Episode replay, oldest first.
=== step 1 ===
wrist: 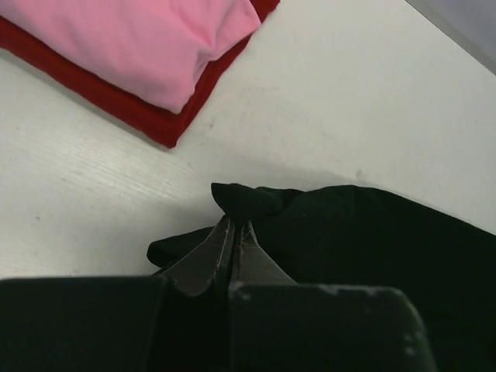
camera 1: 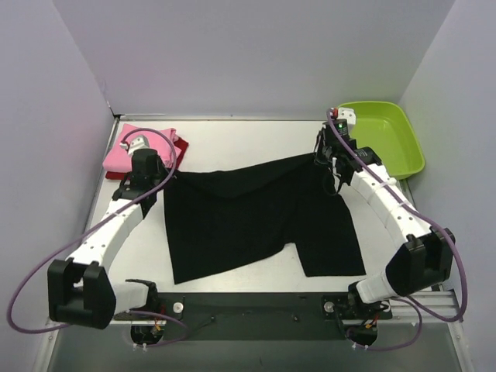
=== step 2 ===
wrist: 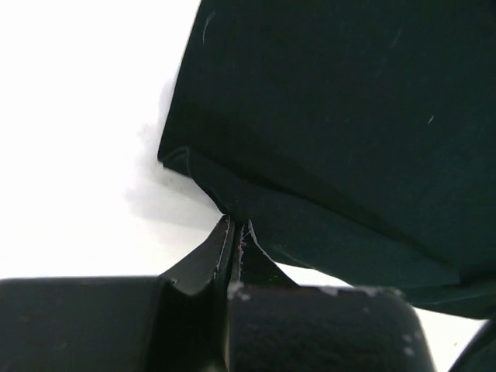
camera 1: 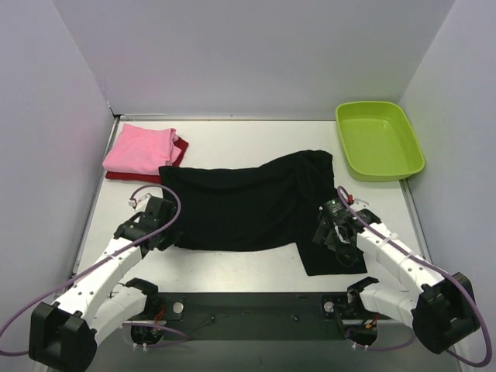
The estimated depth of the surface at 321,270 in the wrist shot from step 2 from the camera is 0.259 m.
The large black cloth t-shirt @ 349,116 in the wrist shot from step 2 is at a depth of 0.225 m.
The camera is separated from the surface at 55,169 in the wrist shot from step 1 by 0.253 m.
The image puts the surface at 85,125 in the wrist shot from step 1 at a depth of 0.263 m.
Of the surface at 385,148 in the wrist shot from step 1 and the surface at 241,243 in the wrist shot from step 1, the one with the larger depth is the surface at 385,148 in the wrist shot from step 1.
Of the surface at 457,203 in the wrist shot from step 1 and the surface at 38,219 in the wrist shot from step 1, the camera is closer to the surface at 38,219 in the wrist shot from step 1.
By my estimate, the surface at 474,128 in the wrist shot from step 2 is 0.253 m from the camera.
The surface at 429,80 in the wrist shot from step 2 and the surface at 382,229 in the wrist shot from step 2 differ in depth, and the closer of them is the surface at 429,80 in the wrist shot from step 2.
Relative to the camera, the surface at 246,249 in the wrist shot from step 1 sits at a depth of 0.099 m.
